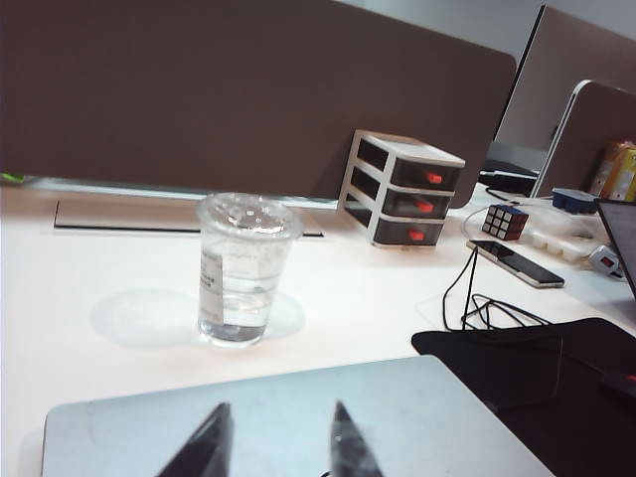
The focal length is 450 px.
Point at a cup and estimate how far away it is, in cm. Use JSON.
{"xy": [250, 231], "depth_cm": 36.5}
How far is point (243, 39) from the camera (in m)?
0.669
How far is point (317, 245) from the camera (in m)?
0.688
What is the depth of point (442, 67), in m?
0.822
